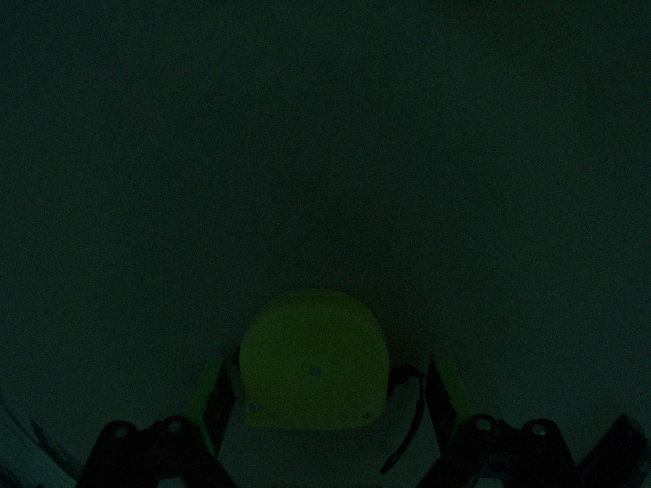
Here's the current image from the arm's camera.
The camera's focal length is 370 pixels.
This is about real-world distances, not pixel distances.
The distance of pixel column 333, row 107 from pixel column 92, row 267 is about 5.1 in.
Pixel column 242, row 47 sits 5.0 in from the camera.
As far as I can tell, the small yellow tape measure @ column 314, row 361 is 5.2 in from the camera.
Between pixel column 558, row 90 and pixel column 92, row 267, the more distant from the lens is pixel column 92, row 267.
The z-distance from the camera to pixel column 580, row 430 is 6.5 in.
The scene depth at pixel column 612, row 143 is 5.1 in.
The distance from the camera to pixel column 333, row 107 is 5.2 in.
